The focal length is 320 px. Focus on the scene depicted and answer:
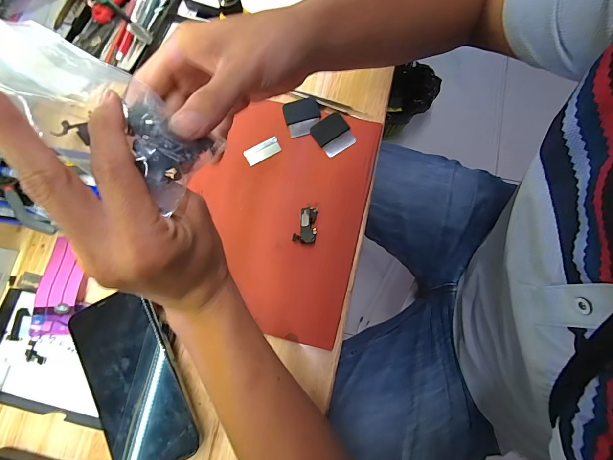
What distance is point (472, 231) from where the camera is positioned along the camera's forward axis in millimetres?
462

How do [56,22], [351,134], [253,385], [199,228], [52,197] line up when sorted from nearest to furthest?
[52,197], [199,228], [253,385], [351,134], [56,22]

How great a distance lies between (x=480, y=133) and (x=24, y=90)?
3.974 feet

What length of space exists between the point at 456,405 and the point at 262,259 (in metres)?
0.320

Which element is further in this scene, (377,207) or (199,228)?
(377,207)

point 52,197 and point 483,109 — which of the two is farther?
point 483,109

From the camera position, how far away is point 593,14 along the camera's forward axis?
0.240 metres

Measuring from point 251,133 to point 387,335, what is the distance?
35.0 cm

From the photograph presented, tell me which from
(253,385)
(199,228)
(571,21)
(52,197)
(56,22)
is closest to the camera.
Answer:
(52,197)

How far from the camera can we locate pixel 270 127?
363 mm

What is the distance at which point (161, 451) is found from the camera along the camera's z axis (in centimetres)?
28.1

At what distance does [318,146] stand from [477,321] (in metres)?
0.270

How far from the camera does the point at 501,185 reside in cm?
47.3

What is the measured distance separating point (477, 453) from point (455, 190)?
353 millimetres

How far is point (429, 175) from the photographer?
1.547 ft

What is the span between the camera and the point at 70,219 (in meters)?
0.152

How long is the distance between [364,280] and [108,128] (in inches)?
36.98

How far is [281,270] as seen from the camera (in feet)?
1.095

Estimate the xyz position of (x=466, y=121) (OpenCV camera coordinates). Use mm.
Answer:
(540, -366, 1087)

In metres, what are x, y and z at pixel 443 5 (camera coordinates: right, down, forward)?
(0.126, -0.207, 0.295)

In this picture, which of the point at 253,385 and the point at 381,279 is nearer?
the point at 253,385

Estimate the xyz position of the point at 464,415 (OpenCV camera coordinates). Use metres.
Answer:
(0.202, 0.238, 0.417)

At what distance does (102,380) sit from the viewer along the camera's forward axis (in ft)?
0.977
